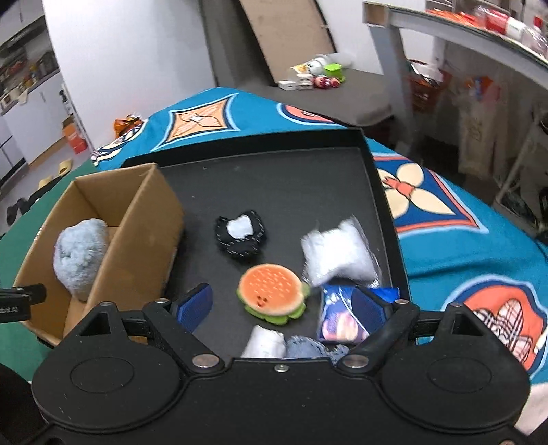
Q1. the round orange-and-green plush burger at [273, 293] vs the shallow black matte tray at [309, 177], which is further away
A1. shallow black matte tray

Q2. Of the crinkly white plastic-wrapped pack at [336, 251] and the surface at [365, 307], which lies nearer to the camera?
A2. surface at [365, 307]

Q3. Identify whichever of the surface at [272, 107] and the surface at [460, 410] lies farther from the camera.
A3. surface at [272, 107]

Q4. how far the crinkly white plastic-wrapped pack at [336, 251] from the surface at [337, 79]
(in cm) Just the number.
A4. 59.4

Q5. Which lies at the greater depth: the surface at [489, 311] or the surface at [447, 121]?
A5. surface at [447, 121]

